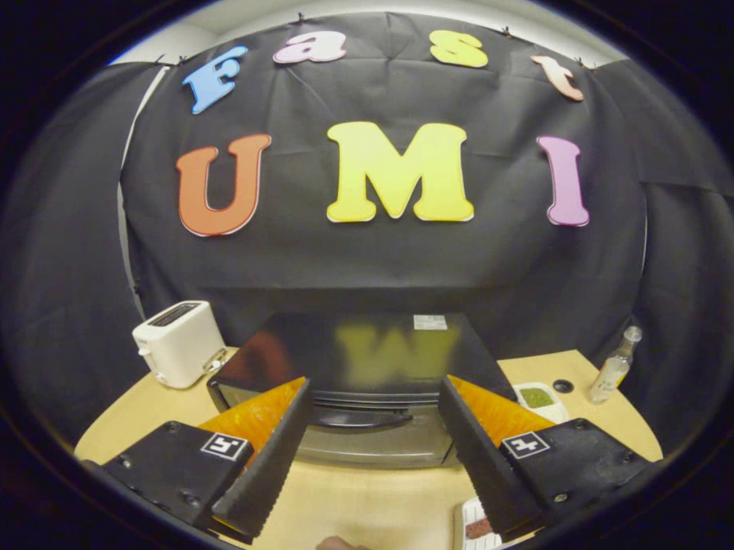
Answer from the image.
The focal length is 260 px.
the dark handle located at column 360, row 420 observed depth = 0.195 metres
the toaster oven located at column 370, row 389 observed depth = 0.226 metres
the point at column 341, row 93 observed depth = 0.515 metres
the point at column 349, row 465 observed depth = 0.250 metres
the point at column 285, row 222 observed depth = 0.599 metres
